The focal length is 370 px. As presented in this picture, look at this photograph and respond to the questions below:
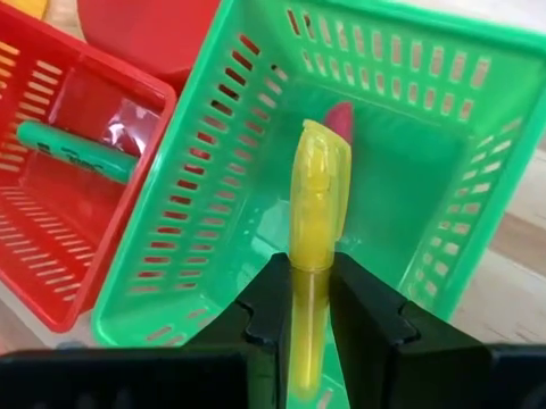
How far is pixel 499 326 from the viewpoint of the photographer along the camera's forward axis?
142 millimetres

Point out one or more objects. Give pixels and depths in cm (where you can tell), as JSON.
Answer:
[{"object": "green slotted plastic bin", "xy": [498, 159]}, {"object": "slim translucent yellow marker", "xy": [313, 210], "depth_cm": 9.4}, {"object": "green marker", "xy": [77, 152], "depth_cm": 21.0}]

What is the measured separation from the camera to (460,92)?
128 mm

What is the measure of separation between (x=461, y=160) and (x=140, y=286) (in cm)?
14.4

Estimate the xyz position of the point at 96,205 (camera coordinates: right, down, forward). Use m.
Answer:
(-0.107, 0.000, 0.223)

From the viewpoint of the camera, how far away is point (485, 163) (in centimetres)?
12.2

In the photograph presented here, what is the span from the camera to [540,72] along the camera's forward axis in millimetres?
98

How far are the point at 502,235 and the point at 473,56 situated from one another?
0.075m

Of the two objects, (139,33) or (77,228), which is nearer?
(139,33)

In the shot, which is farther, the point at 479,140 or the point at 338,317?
the point at 479,140

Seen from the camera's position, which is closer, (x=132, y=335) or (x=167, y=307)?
(x=132, y=335)

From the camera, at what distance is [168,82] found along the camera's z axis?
0.605 ft

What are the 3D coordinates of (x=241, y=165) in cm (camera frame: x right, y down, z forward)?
(-1.5, -1.9, 17.8)

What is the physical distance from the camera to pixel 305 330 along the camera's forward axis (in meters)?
0.098

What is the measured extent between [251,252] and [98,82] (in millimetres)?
149

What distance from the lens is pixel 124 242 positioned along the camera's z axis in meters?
0.143

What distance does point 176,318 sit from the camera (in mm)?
166

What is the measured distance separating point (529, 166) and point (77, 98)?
252mm
